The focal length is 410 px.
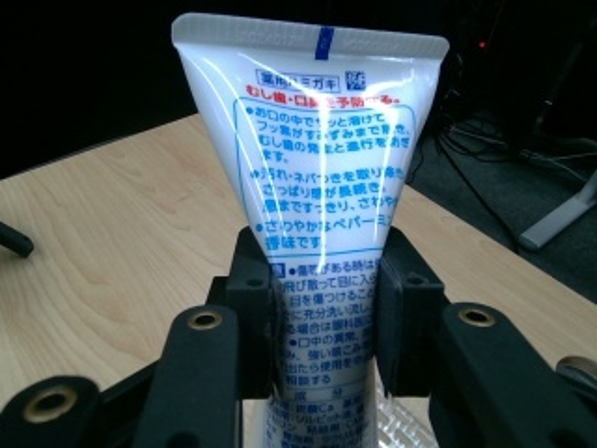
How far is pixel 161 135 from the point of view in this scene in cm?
55.0

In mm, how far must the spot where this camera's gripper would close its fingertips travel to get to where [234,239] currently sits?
315

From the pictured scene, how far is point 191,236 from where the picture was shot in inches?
16.50

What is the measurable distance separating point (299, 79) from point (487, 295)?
36.2 cm

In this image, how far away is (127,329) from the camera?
0.337 m

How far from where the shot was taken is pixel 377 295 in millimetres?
87

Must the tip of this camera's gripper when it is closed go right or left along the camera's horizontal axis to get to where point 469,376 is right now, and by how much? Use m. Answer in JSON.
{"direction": "right", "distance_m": 0.020}

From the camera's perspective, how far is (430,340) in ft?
0.250

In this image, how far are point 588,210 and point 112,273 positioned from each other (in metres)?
1.775

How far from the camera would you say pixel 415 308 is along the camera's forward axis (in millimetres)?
75

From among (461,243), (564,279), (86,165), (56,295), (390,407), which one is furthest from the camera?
(564,279)

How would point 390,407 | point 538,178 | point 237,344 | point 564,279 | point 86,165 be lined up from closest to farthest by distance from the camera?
point 237,344 → point 390,407 → point 86,165 → point 564,279 → point 538,178

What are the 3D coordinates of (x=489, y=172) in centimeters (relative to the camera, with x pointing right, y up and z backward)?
(81.0, 21.8, -174.4)

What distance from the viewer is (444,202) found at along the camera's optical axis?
158.3 cm

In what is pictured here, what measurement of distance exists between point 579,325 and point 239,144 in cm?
40.2

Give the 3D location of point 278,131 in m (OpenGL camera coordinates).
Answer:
(-0.004, 0.019, -0.085)

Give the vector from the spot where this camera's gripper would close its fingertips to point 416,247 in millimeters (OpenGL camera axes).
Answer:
(118, -18, -314)

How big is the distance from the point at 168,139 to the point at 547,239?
4.489 ft

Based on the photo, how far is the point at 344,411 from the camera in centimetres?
8.8

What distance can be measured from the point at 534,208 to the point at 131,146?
1.554 metres

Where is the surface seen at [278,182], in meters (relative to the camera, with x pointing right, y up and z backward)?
(-0.004, 0.009, -0.084)

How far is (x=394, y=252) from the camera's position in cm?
8.7

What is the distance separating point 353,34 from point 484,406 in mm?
74

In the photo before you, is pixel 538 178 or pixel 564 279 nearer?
pixel 564 279

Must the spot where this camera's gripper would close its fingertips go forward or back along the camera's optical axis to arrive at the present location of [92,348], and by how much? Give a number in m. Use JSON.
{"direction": "forward", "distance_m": 0.209}

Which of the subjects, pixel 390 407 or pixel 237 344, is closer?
pixel 237 344
